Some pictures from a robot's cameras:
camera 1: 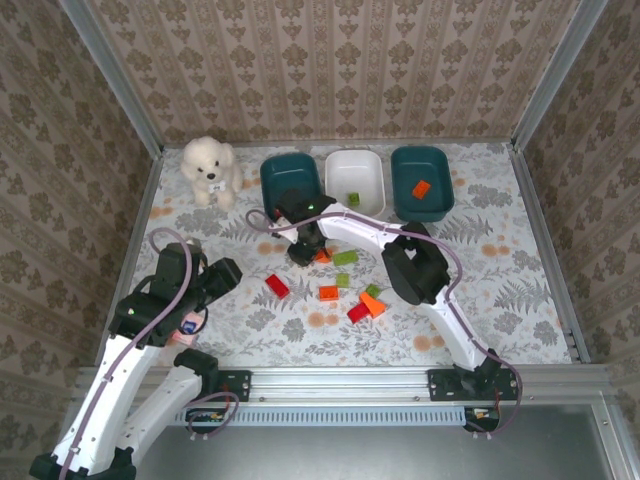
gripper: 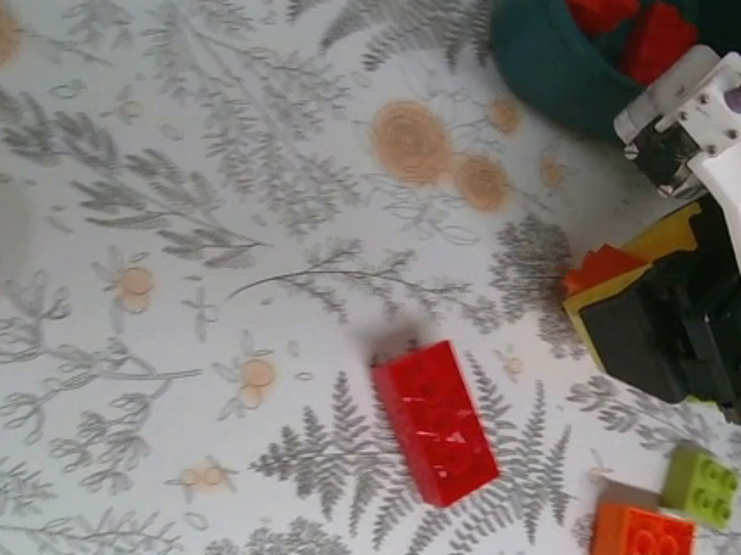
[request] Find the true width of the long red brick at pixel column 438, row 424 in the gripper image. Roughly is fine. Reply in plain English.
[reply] It measures about 36 millimetres.
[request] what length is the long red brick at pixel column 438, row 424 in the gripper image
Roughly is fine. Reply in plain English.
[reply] 65 millimetres or so.
